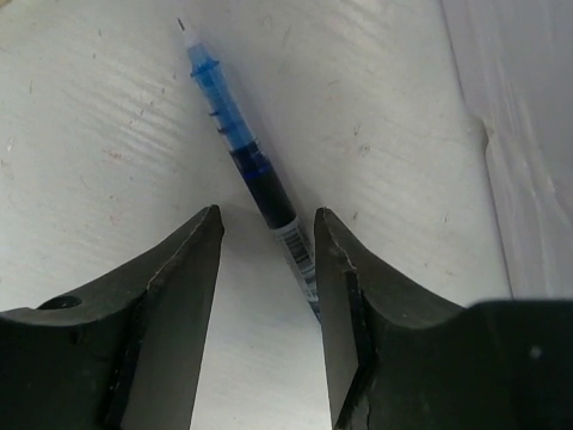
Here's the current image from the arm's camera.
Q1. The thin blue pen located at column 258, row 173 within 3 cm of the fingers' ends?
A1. Yes.

